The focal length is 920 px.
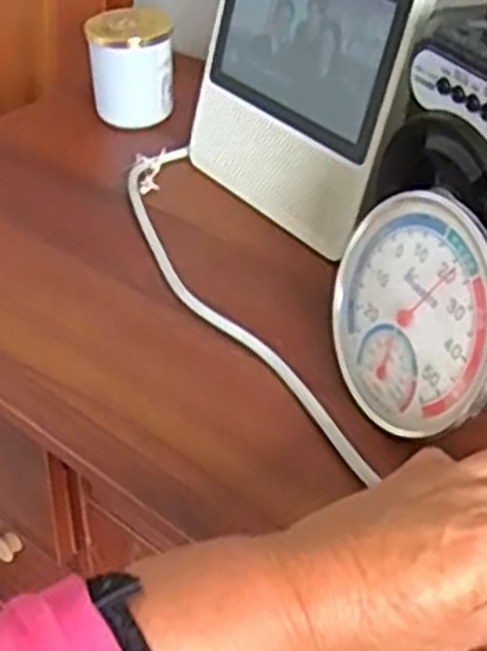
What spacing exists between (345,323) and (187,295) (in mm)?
111

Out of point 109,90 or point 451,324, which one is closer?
point 451,324

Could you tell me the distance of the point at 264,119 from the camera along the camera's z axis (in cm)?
65.8

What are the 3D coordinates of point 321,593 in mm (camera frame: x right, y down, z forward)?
(30, 102, 358)

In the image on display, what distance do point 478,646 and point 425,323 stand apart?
0.15 meters

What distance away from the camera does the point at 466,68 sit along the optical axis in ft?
1.43

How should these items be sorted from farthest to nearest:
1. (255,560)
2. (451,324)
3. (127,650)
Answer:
(451,324), (255,560), (127,650)

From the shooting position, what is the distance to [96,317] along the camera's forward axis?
578 millimetres

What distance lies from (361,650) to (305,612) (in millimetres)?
29

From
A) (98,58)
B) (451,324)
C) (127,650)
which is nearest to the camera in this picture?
(127,650)

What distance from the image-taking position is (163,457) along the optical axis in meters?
0.48

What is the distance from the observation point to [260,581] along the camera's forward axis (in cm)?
36.0

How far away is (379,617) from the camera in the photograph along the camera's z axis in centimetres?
35.7

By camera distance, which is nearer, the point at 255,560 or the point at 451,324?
the point at 255,560

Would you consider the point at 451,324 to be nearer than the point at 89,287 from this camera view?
Yes

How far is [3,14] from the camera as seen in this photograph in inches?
38.72

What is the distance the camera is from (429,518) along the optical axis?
14.67 inches

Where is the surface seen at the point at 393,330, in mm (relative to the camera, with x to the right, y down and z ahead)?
(78, 2, 483)

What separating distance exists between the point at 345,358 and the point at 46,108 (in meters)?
0.43

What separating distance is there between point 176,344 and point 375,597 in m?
0.23

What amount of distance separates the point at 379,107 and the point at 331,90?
0.155ft

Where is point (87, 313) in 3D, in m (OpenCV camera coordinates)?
(-0.100, -0.008, 0.582)

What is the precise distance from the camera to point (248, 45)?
25.35 inches
